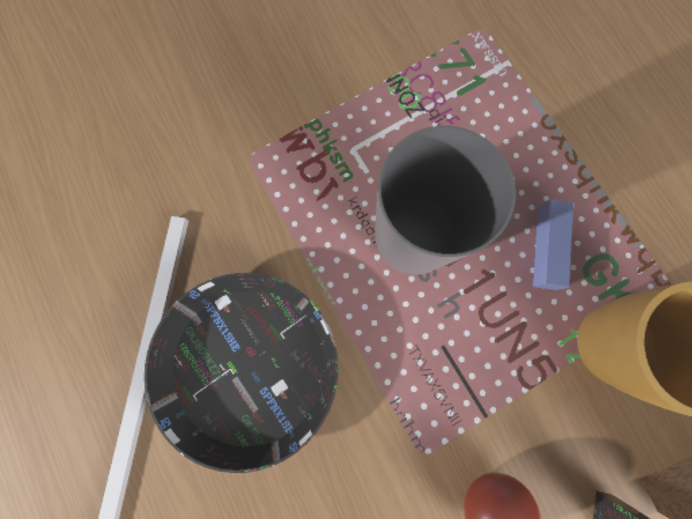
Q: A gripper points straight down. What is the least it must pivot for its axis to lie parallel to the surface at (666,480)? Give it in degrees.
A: 0 degrees.
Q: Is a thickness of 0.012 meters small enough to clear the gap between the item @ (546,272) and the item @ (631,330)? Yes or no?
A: Yes.
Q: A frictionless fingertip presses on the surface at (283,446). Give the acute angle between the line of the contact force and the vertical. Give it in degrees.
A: 67 degrees.
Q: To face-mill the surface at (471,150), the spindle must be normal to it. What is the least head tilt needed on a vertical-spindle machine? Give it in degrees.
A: 88 degrees.
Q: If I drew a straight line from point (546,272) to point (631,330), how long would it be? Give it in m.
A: 0.069 meters.
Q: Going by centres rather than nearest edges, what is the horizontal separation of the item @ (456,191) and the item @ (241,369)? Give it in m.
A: 0.158 meters.
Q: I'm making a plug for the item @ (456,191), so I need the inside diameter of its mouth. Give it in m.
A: 0.069 meters.
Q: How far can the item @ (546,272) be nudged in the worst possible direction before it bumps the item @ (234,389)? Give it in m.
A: 0.155 meters.
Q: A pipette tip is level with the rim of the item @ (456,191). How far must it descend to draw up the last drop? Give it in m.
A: 0.102 meters.
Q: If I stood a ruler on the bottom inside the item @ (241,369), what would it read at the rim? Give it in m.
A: 0.021 meters.
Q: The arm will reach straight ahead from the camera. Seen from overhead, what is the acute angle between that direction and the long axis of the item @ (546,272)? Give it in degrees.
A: 10 degrees.
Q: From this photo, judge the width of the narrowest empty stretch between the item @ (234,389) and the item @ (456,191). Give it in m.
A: 0.060 meters.
